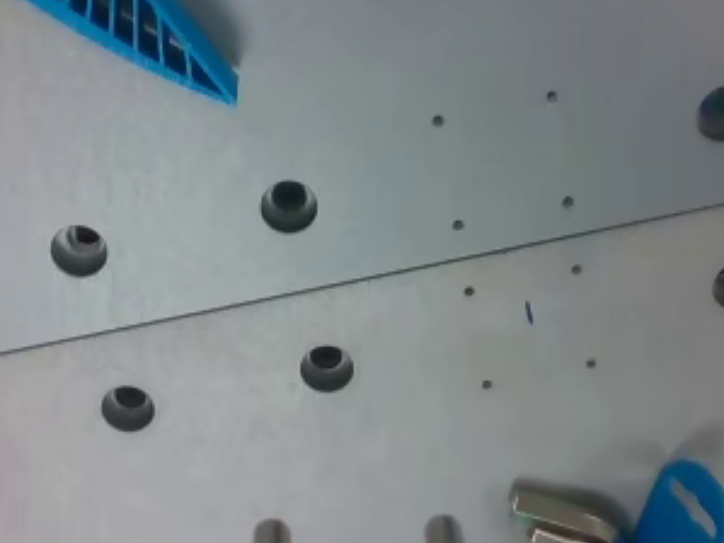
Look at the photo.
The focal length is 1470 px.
The range from the camera to pixel (330, 275) is 483 mm.
The camera sees pixel (144, 214) at a depth of 471 mm.
The camera sees pixel (127, 454) at a depth of 507 mm.
The distance of pixel (330, 275) from pixel (577, 47) is about 106 mm.
The z-distance from the camera to pixel (577, 47) is 456 mm.
The z-distance from the camera to pixel (543, 432) is 510 mm.
